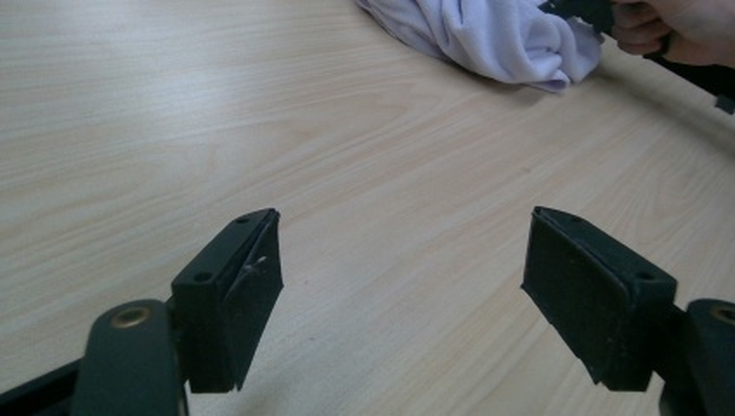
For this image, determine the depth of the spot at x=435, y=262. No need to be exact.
Looks like 19 cm.
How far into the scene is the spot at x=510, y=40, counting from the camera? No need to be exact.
It's 31 cm away.
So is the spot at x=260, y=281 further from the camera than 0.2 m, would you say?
No.
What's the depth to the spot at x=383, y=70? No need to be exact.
30 cm from the camera.
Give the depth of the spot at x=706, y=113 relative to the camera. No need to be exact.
42 cm or so.
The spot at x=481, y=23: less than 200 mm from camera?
No.
